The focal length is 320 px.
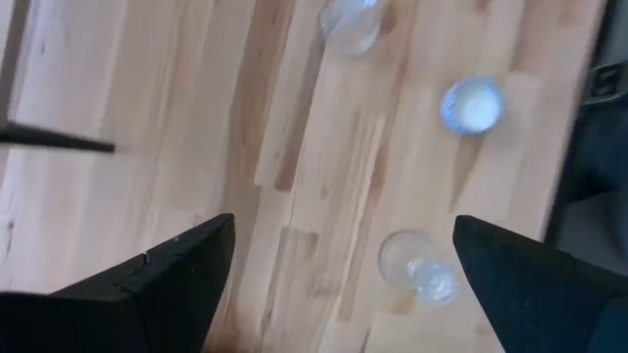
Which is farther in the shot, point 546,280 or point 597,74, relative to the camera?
point 597,74

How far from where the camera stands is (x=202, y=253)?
3.28 inches

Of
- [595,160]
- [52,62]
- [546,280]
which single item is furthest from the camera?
[595,160]

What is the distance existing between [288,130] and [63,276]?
11.82 inches

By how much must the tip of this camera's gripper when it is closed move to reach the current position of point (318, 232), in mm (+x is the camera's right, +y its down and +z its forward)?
(-7, 43, 263)

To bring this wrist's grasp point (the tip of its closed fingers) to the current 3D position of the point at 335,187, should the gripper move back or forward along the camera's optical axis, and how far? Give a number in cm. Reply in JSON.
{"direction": "forward", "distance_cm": 26.2}

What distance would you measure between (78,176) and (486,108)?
458 mm

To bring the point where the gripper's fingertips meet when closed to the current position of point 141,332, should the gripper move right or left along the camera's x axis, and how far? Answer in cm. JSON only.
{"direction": "left", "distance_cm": 4.4}

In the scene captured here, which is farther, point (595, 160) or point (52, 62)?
point (595, 160)

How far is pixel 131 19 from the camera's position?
346mm

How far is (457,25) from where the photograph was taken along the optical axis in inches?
14.71

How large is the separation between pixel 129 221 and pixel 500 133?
448 mm

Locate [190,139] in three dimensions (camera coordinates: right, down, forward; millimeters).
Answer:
(-141, -45, 356)

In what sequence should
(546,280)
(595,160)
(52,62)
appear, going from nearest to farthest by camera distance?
(546,280) → (52,62) → (595,160)

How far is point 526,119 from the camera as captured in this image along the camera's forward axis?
38.5 cm

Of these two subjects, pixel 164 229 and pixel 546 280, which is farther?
pixel 164 229

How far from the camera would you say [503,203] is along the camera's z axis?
0.388 meters

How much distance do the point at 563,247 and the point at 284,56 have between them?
0.418m

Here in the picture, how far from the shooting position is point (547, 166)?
1.281ft

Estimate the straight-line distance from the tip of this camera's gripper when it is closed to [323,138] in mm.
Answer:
267

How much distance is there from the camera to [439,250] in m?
0.385

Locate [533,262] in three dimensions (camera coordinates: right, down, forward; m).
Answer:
(0.050, 0.019, 0.073)

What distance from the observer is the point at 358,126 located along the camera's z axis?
14.57 inches

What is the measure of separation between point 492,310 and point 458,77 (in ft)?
1.150

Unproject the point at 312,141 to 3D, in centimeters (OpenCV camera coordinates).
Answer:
(-0.4, -4.4, 36.7)

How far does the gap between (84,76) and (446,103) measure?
1.315 ft

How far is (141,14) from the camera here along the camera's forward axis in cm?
34.6
